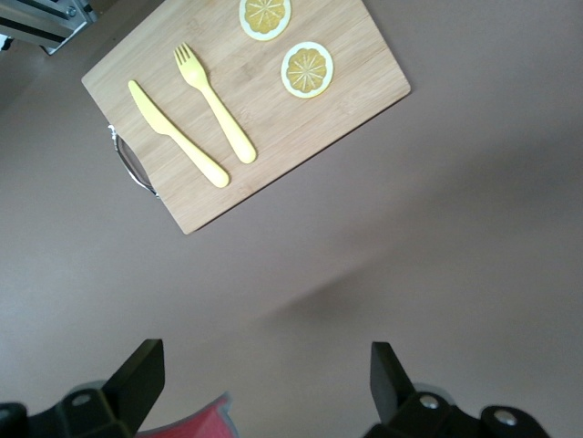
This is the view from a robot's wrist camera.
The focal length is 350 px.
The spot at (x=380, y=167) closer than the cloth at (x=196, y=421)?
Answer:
no
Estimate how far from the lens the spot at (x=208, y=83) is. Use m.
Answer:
approx. 0.41 m
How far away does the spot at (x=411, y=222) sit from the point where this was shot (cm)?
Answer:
approx. 43 cm
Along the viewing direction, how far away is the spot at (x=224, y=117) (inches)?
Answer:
approx. 16 in
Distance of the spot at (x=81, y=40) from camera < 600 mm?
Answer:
yes
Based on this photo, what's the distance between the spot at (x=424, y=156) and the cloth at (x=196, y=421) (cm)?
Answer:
approx. 36 cm
